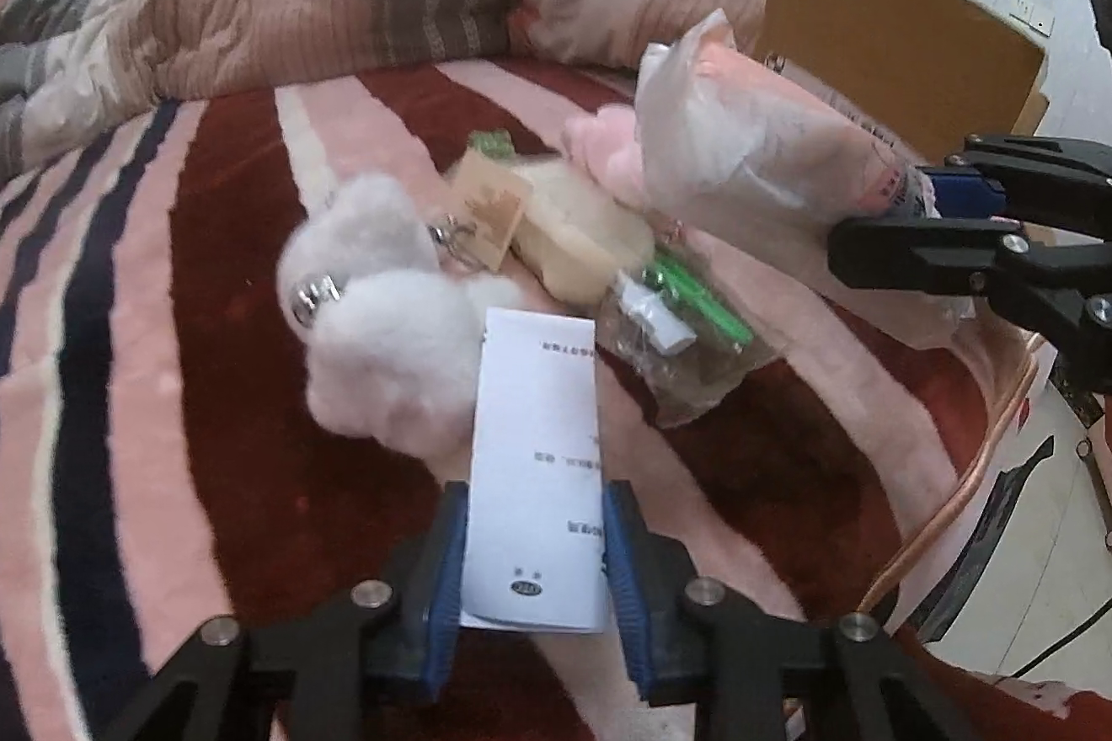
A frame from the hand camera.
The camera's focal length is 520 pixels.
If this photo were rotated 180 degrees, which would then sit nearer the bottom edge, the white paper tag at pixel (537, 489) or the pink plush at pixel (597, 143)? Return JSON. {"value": "the pink plush"}
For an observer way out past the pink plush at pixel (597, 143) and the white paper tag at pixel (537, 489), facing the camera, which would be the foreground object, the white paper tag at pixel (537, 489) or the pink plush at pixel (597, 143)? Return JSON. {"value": "the pink plush"}
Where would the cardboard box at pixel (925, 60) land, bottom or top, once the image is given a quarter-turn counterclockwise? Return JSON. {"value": "top"}
